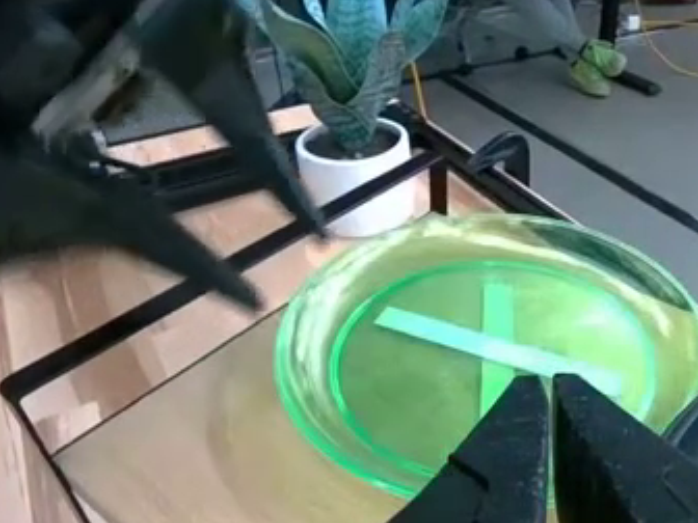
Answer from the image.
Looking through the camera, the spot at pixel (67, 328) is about 0.55 metres away.
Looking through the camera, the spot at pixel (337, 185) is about 0.59 metres away.
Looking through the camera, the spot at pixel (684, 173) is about 2.39 metres away.
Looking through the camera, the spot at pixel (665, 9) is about 4.13 metres away.
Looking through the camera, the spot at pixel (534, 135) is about 2.76 metres away.
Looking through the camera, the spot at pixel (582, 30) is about 3.37 metres away.
